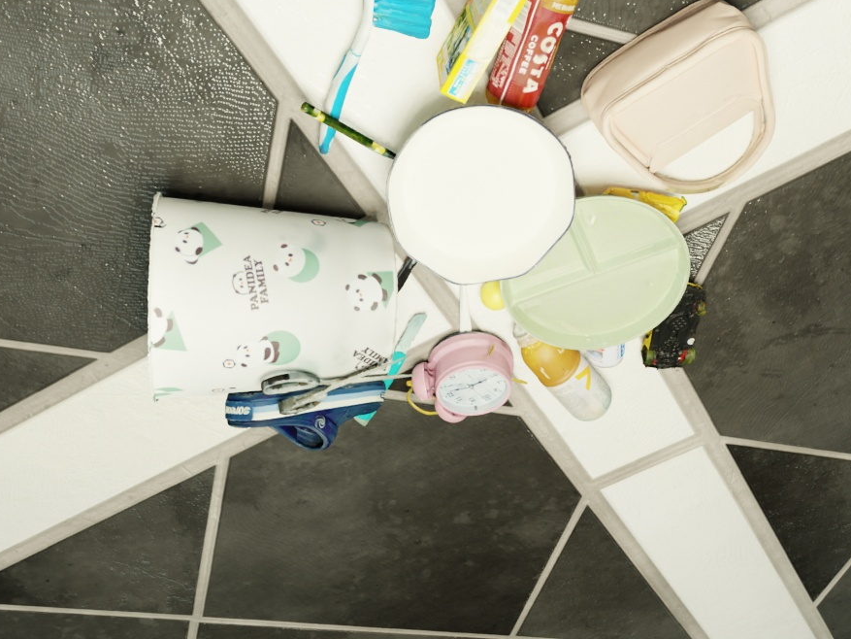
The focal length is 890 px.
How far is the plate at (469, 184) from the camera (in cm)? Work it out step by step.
Opposite edges: (387, 196), (576, 196)
Physical span across the line of sight ≈ 20.5 cm
Span in the image = 576 − 387 = 189 px
Depth = focal length × physical span / span in the image = 890 × 20.5 / 189 = 96.5 cm
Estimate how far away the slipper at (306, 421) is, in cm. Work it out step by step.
Opposite edges: (224, 416), (382, 402)
Physical span across the line of sight ≈ 19.8 cm
Span in the image = √((382 − 224)² + (416 − 402)²) = 159 px
Depth = focal length × physical span / span in the image = 890 × 19.8 / 159 = 110.8 cm
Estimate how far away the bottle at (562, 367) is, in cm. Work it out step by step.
Opposite edges: (516, 324), (602, 416)
Physical span across the line of sight ≈ 17.2 cm
Span in the image = √((602 − 516)² + (416 − 324)²) = 126 px
Depth = focal length × physical span / span in the image = 890 × 17.2 / 126 = 121.5 cm
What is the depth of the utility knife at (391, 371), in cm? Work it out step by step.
Opposite edges: (422, 312), (360, 425)
Physical span across the line of sight ≈ 17.5 cm
Span in the image = √((422 − 360)² + (425 − 312)²) = 129 px
Depth = focal length × physical span / span in the image = 890 × 17.5 / 129 = 120.7 cm
